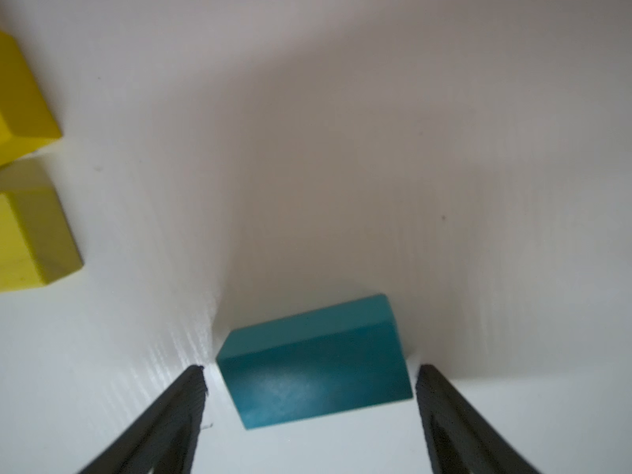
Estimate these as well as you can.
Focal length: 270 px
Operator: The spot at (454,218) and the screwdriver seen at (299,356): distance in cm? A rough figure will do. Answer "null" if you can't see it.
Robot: null
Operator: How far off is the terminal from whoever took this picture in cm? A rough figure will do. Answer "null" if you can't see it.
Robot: null
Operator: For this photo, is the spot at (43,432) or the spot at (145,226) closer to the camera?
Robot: the spot at (145,226)
